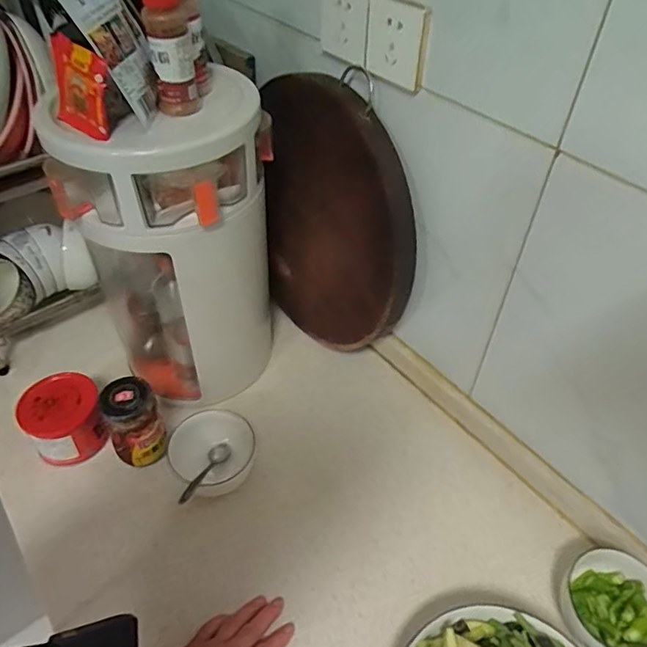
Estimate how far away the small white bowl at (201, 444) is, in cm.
70.2
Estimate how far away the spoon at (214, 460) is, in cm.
66.4
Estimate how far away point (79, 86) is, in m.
0.48
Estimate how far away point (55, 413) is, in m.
0.65
